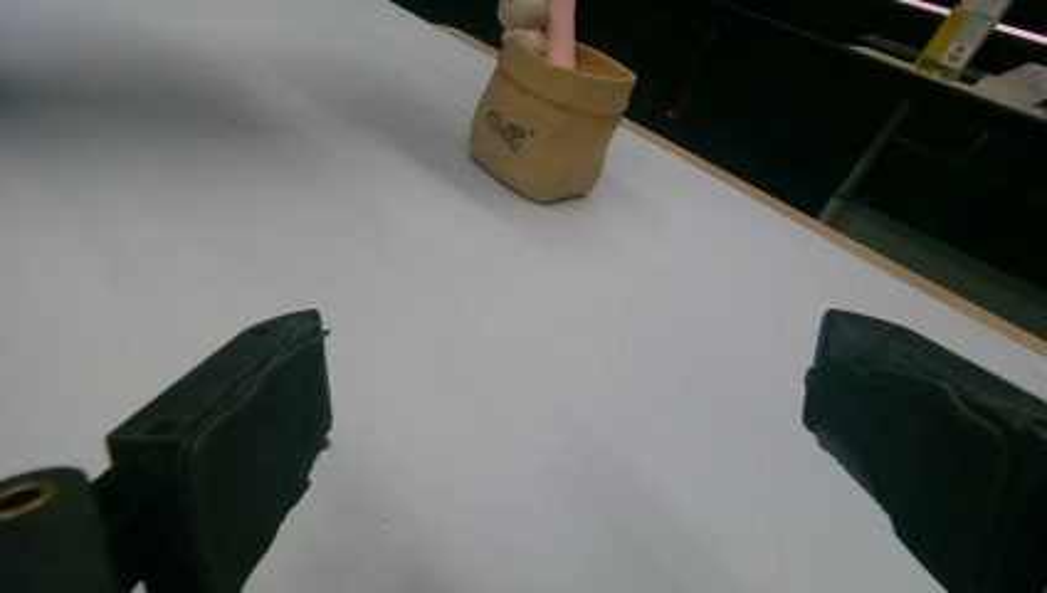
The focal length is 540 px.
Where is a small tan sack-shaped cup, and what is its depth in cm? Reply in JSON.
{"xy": [546, 117], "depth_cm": 28.6}
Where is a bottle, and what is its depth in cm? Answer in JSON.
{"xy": [964, 30], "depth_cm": 101.0}
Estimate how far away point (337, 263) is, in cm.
22.2
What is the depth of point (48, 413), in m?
0.140
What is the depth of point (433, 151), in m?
0.333
